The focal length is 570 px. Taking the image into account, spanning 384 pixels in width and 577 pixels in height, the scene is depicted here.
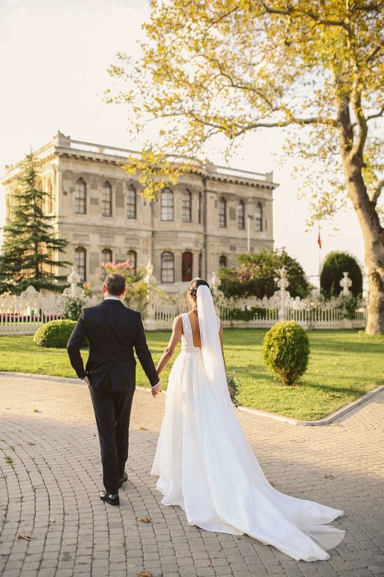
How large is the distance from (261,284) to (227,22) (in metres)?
14.7

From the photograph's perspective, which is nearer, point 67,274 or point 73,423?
point 73,423

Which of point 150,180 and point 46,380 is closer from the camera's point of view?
point 46,380

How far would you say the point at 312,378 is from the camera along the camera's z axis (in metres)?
12.2

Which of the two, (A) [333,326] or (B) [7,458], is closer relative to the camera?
(B) [7,458]

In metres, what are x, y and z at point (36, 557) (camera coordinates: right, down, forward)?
(-1.05, 1.81, 3.80)

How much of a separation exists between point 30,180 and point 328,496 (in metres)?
29.2

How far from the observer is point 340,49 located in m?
16.9

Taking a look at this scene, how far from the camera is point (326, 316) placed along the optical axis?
28.2m

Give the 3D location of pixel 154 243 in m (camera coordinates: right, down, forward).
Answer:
(-2.86, -3.38, 42.88)

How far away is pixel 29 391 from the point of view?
10383 mm

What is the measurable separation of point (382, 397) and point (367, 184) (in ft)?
60.1

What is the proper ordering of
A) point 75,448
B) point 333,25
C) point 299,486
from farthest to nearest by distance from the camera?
1. point 333,25
2. point 75,448
3. point 299,486

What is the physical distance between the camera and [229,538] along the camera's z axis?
4199mm

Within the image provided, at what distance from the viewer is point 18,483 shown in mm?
5305

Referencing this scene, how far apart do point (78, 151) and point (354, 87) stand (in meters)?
24.5

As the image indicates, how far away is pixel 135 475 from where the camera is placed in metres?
5.66

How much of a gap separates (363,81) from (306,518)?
627 inches

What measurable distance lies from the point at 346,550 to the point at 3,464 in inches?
141

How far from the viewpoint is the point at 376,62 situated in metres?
18.8

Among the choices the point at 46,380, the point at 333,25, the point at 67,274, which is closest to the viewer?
the point at 46,380

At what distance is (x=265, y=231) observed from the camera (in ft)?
160

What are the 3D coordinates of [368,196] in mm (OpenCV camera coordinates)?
(7562, -3948, 24219)
